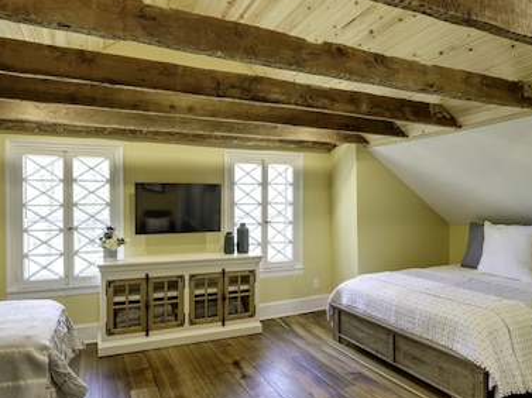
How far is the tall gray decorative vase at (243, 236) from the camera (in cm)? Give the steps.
Edge pixels: (242, 222), (242, 254)
Physical size ≈ 36.0 cm
Size in the image = 254 - 222 = 32 px
Focal length ≈ 340 px
Distance = focal length × physical size / size in the image = 340 × 36.0 / 32 = 382.5 cm
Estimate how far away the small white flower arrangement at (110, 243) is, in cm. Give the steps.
Edge pixels: (111, 225), (111, 260)
Physical size ≈ 34.7 cm
Size in the image = 260 - 225 = 35 px
Distance = focal length × physical size / size in the image = 340 × 34.7 / 35 = 337.1 cm
